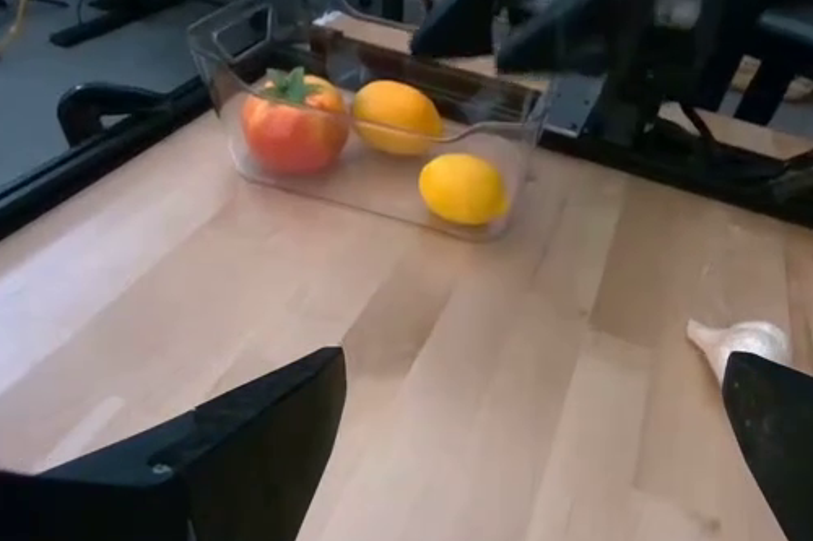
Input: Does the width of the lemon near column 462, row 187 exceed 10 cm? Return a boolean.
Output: false
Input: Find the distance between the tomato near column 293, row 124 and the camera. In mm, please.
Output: 381 mm
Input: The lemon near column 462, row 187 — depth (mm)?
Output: 376 mm
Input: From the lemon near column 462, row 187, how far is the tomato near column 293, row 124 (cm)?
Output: 13.2 cm
